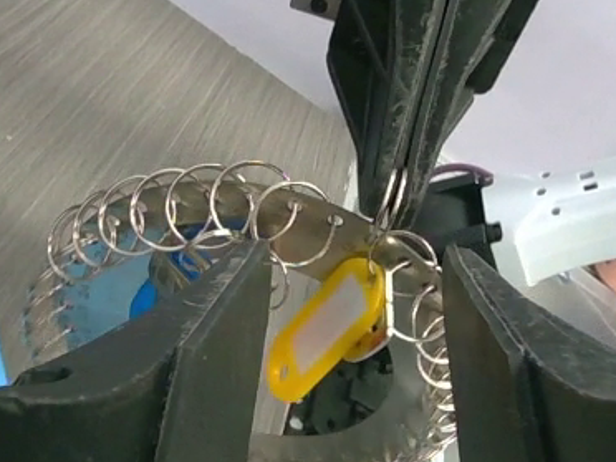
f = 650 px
- pixel (x=70, y=144) distance from lens: 45.8 cm
- depth to pixel (x=336, y=282): 17.4 cm
- distance from camera to pixel (x=280, y=216): 17.2 cm
- pixel (x=292, y=351) distance to camera: 18.7 cm
- depth reading for pixel (x=283, y=25): 68.8 cm
- distance from camera to pixel (x=322, y=373): 18.5 cm
- spatial distance pixel (x=447, y=106) to pixel (x=336, y=282): 5.5 cm
- pixel (x=447, y=106) depth: 16.7 cm
